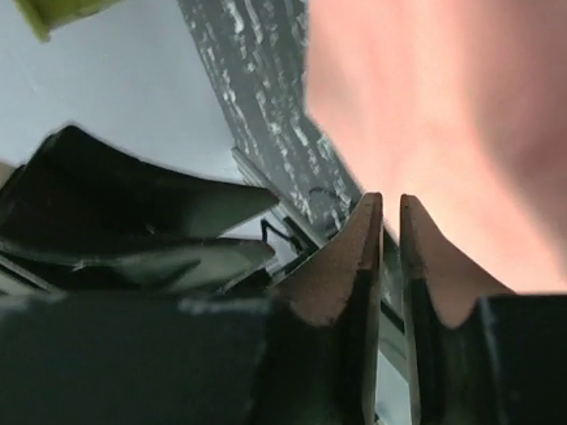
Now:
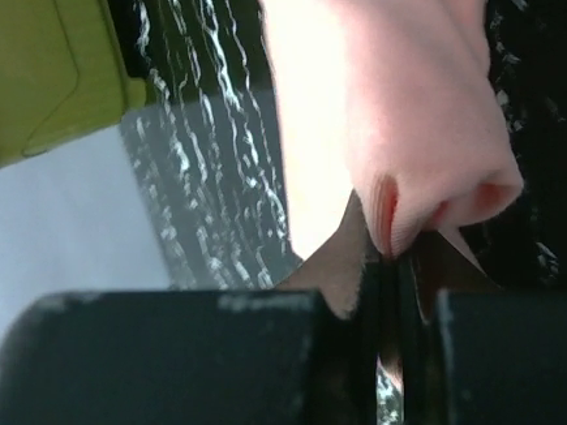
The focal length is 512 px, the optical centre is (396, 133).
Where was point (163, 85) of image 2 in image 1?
out of view
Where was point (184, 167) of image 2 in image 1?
[239, 28]
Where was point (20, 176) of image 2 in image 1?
[82, 36]
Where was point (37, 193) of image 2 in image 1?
[100, 53]
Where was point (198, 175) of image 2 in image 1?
[253, 37]
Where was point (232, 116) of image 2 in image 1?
out of view
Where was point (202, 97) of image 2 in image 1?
out of view
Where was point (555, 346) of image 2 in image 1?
on the gripper
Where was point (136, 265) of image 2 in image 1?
[200, 126]
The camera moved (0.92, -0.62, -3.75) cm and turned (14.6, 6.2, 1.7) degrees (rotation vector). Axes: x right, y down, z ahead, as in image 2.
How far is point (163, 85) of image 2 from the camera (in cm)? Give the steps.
In image 1: out of view, so can't triangulate
Depth by eye ≈ 51.7 cm
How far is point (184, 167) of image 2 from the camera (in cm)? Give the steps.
In image 1: (239, 28)
Lens distortion: small
Corrected for the turn = (239, 28) rotated by (-14.6, -6.2, -1.7) degrees = (178, 164)
Shift in x = 178 − 184 = -6 px, too small to triangulate
Depth by eye ≈ 56.1 cm
